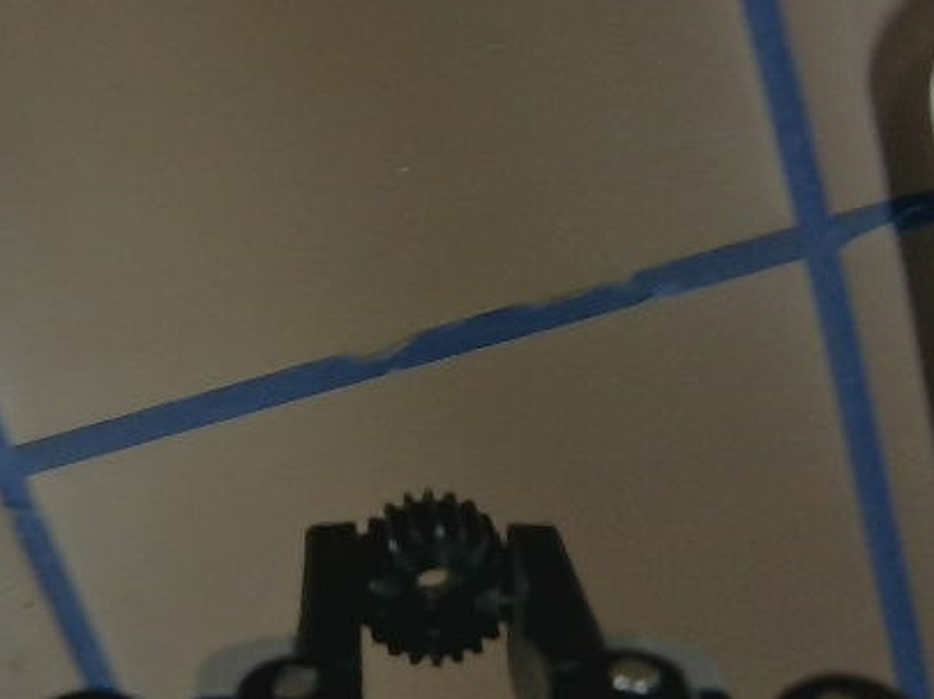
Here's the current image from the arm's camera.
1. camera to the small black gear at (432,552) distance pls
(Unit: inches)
From the lens, the small black gear at (432,552) is about 5.6in away.
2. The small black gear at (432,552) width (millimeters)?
The width across the small black gear at (432,552) works out to 18mm.
